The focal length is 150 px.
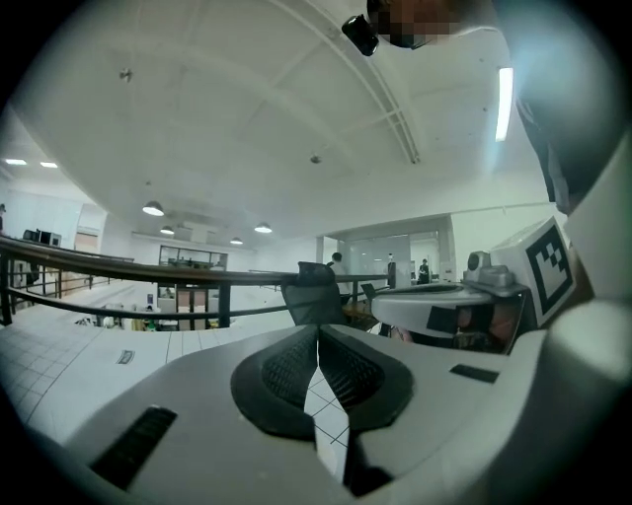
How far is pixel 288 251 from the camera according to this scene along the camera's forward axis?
505.7 cm

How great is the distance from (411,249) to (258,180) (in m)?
5.08

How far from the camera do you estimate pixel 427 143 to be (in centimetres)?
207.1

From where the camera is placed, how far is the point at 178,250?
14.307 feet

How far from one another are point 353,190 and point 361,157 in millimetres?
865

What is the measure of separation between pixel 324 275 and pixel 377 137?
115.73 inches

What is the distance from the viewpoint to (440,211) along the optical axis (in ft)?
7.83

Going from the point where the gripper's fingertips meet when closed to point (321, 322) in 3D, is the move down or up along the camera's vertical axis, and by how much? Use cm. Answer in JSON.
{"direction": "down", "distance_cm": 40.0}

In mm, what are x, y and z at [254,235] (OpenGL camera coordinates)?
(-2578, 649, -5875)

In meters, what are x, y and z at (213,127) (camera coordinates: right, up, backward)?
(-1.969, 2.367, -2.017)

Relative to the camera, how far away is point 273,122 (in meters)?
2.15

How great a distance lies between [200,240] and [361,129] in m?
6.15

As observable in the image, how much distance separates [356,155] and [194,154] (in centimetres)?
373.9

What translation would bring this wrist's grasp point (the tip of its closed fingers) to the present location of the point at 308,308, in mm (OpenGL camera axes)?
(-59, -310, -793)

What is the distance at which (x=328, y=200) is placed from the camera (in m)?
4.02

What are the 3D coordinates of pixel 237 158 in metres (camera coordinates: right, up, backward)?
(-1.838, 2.159, -2.898)

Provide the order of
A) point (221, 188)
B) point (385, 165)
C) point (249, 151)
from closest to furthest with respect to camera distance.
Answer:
point (249, 151) < point (385, 165) < point (221, 188)

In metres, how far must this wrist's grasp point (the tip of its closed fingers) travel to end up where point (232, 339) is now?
0.61

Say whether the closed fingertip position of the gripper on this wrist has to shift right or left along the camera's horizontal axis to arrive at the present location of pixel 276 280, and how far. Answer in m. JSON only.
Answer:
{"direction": "left", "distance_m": 0.265}

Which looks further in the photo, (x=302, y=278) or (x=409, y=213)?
(x=409, y=213)

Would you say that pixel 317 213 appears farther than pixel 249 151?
Yes

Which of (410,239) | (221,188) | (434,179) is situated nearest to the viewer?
(434,179)

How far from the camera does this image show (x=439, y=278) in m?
3.26

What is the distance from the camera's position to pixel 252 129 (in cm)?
224.4

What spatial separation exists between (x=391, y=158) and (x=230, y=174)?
3997 millimetres

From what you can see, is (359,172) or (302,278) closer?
(302,278)

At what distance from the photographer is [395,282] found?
2.84m
